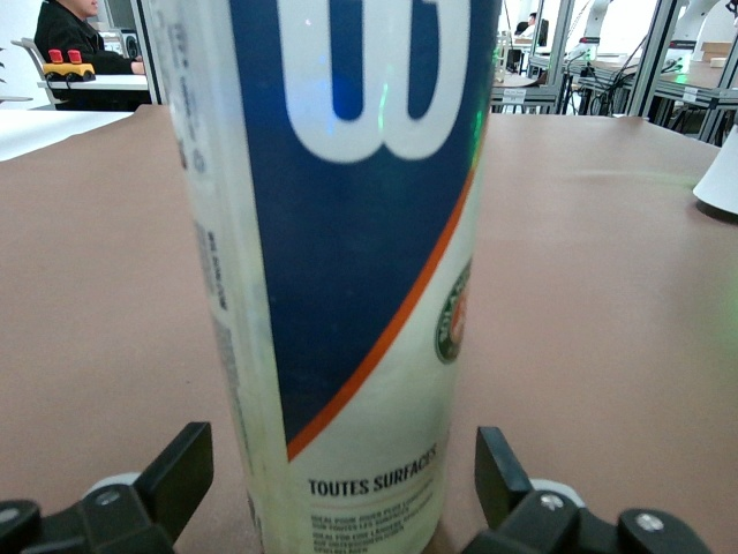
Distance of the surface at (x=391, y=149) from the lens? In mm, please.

about 80 millimetres

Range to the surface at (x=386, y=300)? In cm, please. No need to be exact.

about 10 centimetres

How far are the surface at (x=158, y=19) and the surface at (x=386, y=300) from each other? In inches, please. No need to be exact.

about 3 inches

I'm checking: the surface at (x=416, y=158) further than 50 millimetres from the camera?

yes

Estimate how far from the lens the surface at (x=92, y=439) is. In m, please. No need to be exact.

about 0.22 metres

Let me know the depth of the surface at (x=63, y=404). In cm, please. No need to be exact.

about 24 centimetres

